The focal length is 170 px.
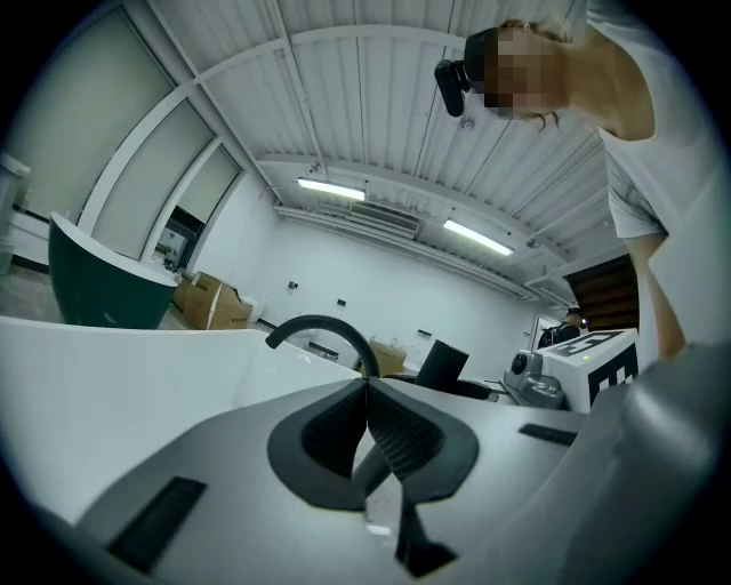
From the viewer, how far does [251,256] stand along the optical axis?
337.5cm

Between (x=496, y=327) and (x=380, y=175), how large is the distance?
12.270ft

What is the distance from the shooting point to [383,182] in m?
2.15

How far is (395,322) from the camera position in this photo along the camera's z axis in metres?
3.37

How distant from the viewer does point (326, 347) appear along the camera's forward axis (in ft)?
10.96

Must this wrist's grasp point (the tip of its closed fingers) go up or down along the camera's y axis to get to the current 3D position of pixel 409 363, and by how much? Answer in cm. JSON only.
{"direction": "down", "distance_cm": 115.8}

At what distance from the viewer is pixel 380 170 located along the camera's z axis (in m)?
2.09

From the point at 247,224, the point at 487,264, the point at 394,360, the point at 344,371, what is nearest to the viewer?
the point at 344,371

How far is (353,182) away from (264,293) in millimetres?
2956

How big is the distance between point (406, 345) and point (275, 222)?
4.02m

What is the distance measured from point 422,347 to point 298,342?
7.657 feet

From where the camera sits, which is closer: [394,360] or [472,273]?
[394,360]

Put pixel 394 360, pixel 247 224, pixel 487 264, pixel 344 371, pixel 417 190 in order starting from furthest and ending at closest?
pixel 487 264, pixel 247 224, pixel 394 360, pixel 417 190, pixel 344 371

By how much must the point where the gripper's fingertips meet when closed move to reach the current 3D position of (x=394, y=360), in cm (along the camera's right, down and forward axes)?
(42.0, 93.3, 228.3)

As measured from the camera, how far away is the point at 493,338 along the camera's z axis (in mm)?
3192

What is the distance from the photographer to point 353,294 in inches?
137.58

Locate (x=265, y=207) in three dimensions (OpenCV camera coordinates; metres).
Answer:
(-2.166, -1.863, 3.234)

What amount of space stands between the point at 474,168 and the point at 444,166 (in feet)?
1.18

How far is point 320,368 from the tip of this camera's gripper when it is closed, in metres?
0.93

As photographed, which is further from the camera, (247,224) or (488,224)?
(247,224)

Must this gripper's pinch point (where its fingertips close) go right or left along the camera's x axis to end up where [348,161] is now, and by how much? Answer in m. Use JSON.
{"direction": "left", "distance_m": 0.243}

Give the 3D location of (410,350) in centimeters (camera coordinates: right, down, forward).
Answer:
(82.9, 104.9, 300.4)

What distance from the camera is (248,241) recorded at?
313.0cm

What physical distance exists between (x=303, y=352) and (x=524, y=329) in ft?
15.46

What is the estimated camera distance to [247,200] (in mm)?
2691

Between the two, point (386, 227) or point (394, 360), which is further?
point (386, 227)

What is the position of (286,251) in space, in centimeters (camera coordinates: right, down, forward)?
(-181.7, -94.2, 371.8)
